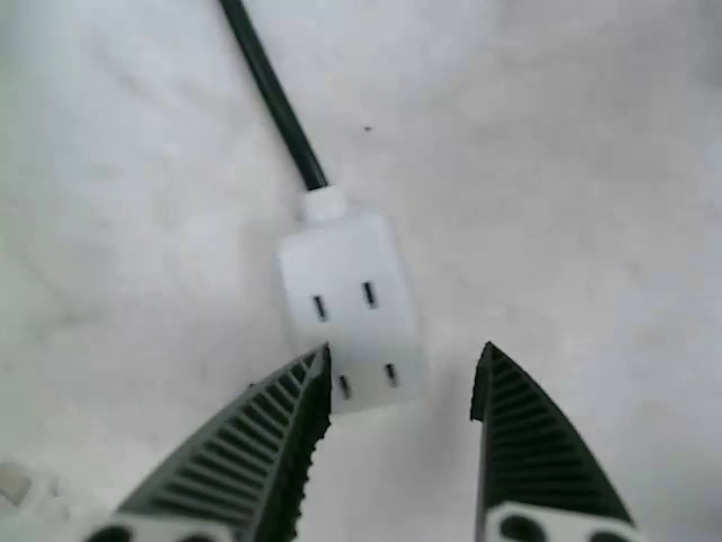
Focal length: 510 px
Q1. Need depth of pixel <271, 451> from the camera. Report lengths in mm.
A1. 94 millimetres.

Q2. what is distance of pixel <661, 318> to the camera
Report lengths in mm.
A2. 152 millimetres.

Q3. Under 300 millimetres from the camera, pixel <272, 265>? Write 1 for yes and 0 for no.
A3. 1

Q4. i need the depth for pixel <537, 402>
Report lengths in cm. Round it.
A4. 10 centimetres.

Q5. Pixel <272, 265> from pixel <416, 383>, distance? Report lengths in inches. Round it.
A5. 2 inches.

